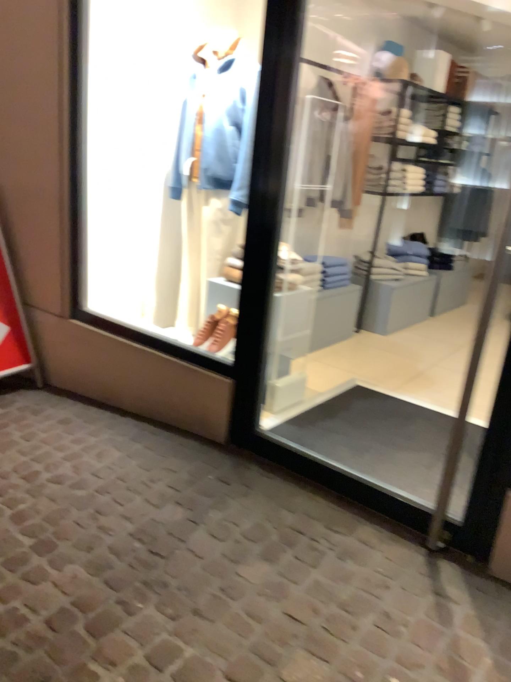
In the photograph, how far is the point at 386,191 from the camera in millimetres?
4094

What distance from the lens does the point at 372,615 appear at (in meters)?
1.72

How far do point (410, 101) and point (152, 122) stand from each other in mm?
2000

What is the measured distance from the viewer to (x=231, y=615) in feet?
5.56

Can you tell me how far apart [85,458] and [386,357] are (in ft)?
7.53

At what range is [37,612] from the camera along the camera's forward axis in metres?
1.68

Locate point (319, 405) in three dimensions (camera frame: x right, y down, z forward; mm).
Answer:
(374, 411, 3279)

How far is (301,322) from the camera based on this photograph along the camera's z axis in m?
2.99

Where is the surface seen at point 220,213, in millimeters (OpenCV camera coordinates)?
(-179, -640, 3029)

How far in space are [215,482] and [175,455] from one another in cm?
28

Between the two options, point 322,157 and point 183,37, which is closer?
point 183,37

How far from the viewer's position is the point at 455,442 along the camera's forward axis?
2.26 meters

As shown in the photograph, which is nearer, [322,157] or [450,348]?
[322,157]

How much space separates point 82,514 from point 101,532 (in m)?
0.14

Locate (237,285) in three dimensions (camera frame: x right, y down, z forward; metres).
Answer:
(-0.10, -0.26, 3.09)

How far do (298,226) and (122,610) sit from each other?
2632 millimetres

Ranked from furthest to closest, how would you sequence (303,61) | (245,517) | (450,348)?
(450,348) > (303,61) > (245,517)

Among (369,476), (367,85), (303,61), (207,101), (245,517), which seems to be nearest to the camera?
(245,517)

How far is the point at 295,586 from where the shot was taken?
1817mm

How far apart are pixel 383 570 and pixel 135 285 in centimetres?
211

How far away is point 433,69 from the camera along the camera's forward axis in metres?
4.12

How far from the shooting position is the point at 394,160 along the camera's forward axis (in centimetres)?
410
